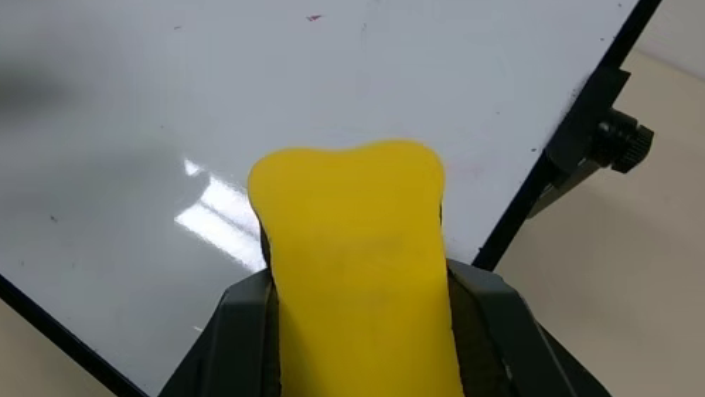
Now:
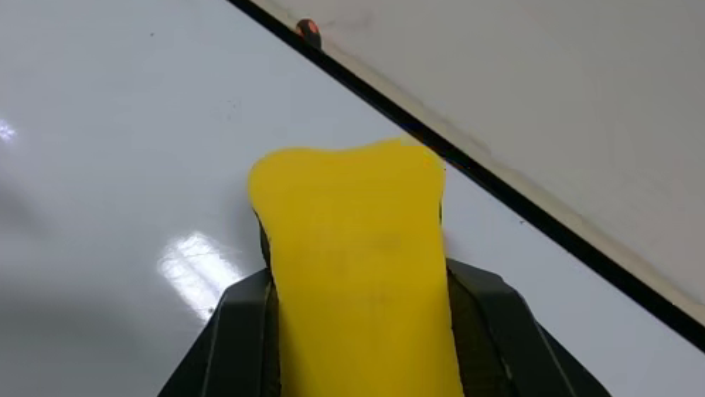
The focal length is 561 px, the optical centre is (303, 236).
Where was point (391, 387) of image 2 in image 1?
moved
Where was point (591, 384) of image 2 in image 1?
on the gripper
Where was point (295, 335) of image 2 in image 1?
moved
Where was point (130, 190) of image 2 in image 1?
out of view
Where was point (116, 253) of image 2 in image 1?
out of view
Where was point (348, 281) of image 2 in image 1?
moved
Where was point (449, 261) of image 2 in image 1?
on the gripper
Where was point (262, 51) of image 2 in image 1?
out of view
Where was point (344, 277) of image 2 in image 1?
moved
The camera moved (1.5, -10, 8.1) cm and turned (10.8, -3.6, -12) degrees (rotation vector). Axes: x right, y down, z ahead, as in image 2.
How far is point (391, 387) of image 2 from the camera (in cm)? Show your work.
Same point in image 1: it moved, so can't triangulate
Depth ≈ 8.3 cm
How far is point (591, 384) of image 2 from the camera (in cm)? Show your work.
Same point in image 1: it moves with the camera, so can't triangulate
Depth ≈ 6.8 cm
